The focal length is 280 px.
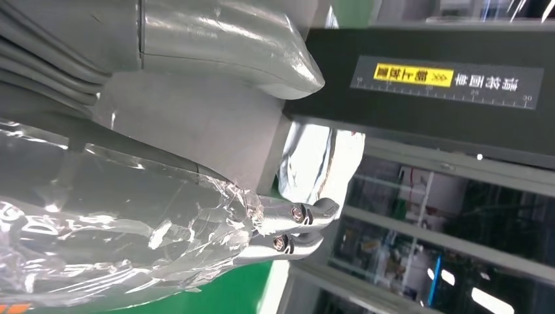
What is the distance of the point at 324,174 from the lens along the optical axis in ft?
1.739
